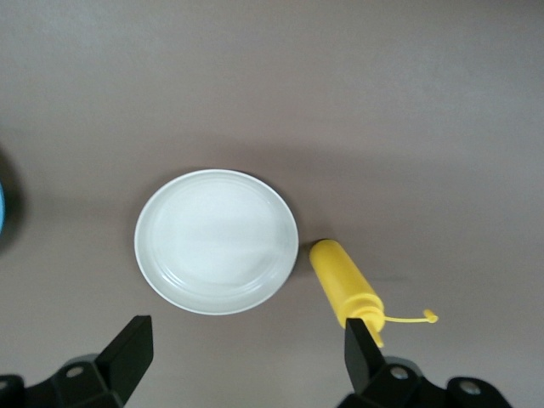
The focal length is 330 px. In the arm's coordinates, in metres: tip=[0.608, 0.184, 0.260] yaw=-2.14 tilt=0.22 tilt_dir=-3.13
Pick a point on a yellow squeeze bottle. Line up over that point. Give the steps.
Yellow squeeze bottle: at (344, 290)
Going straight down, the gripper lands at: (237, 192)
Error right in the picture ≈ 0.106 m
Error up in the picture ≈ -0.082 m
Picture right, in the arm's axes = (cos(yaw), sin(yaw)) = (cos(-2.14), sin(-2.14)) = (-0.539, -0.842)
Picture up, in the arm's axes = (-sin(yaw), cos(yaw)) = (0.842, -0.539)
Move = error right × picture right + error up × picture up = 0.106 × (-0.539, -0.842) + (-0.082) × (0.842, -0.539) = (-0.126, -0.045) m
Goal = tip + move = (0.608, 0.184) + (-0.126, -0.045) = (0.482, 0.139) m
Length of the move = √((-0.126)² + (-0.045)²) = 0.134 m
Lined up before the move (within 0.02 m)? 0.134 ≥ 0.02, so no
